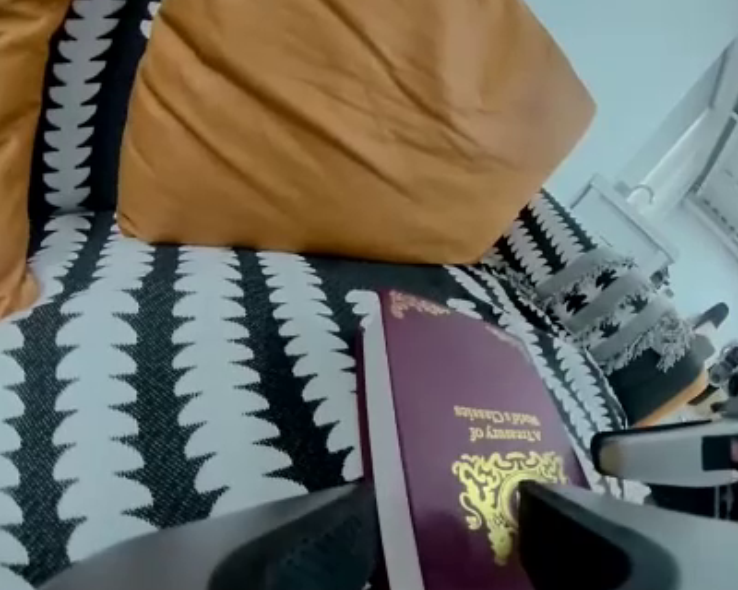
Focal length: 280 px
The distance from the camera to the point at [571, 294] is 15.4 in.
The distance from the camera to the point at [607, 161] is 34.9 in.
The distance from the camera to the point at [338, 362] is 7.3 in.
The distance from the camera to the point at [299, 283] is 9.4 in.
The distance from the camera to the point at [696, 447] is 2.4 in.
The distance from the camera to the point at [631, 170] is 59.4 in.
